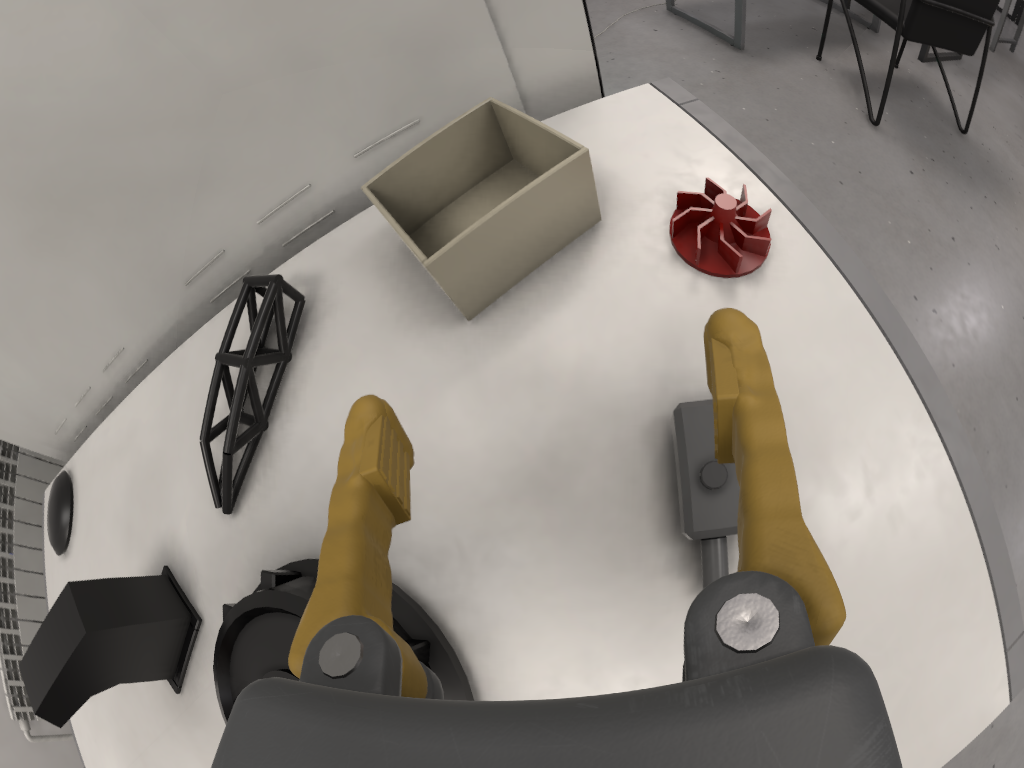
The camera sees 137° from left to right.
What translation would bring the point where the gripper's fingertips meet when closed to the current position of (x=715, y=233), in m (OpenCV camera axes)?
(0.119, -0.098, 0.106)

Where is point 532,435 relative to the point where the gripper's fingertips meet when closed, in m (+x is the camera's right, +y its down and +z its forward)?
(0.001, 0.028, 0.112)

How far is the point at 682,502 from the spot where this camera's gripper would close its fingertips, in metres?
0.108

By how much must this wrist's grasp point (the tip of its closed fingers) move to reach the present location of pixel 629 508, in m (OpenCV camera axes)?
(0.052, 0.065, 0.083)

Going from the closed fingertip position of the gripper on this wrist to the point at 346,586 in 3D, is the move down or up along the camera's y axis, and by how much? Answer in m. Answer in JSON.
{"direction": "down", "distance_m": 0.040}

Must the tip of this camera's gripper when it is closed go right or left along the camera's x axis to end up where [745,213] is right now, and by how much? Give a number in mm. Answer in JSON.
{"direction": "right", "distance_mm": 147}

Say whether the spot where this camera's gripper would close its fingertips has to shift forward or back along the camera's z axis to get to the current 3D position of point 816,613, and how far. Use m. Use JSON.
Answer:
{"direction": "back", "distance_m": 0.092}

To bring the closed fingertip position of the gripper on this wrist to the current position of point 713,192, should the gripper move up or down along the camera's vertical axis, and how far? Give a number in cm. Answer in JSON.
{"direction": "up", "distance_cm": 13.4}

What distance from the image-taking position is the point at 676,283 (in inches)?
9.99

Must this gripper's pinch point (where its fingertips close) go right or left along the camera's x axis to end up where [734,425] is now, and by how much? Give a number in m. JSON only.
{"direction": "right", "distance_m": 0.040}

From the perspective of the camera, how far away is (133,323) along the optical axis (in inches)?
14.56

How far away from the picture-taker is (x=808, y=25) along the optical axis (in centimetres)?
132.1

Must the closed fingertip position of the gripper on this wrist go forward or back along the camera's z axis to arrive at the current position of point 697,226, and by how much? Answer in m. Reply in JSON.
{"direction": "forward", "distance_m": 0.117}

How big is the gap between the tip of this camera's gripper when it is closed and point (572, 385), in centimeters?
11.8

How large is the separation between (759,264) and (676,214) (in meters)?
0.067

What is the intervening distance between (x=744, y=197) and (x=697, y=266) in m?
0.063

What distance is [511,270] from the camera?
0.890ft

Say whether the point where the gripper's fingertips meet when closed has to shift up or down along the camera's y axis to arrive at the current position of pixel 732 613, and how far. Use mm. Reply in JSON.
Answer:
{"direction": "down", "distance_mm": 29}

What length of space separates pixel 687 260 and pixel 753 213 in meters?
0.067

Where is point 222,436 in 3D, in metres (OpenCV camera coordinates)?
(-0.262, 0.048, 0.325)
